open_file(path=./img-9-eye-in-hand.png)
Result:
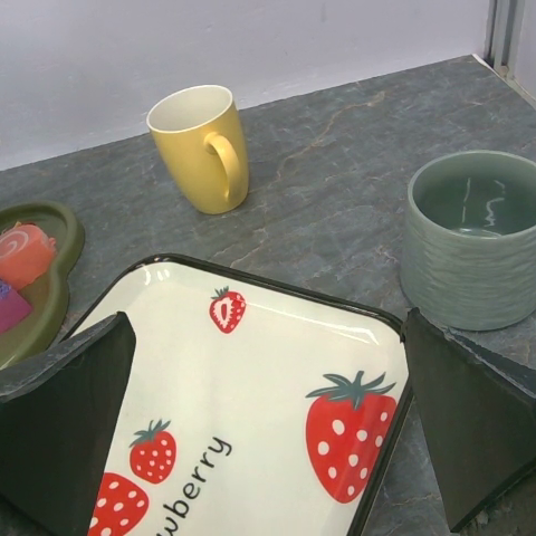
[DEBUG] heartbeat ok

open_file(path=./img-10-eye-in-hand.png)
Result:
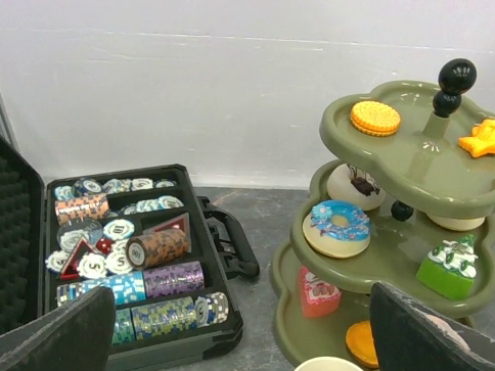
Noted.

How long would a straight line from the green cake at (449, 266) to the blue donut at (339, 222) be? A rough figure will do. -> 4 inches.
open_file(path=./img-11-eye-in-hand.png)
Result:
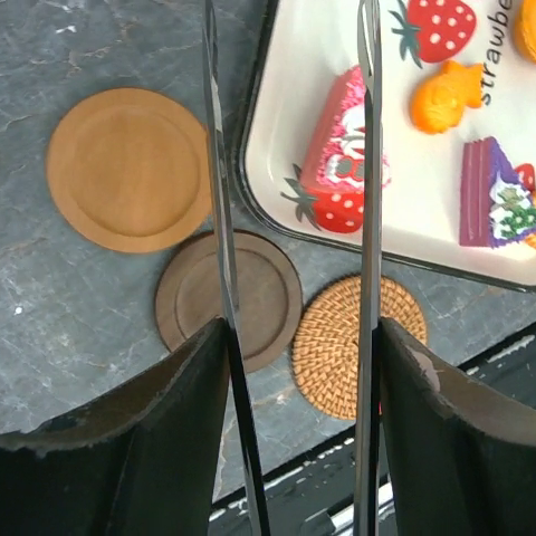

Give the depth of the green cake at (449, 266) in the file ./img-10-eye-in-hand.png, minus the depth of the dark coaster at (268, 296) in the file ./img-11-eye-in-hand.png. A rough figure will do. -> 4 inches.
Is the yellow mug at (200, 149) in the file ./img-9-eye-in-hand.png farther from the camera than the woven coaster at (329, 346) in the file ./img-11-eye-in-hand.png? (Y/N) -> Y.
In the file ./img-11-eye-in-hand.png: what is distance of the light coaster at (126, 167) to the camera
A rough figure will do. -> 10 inches.
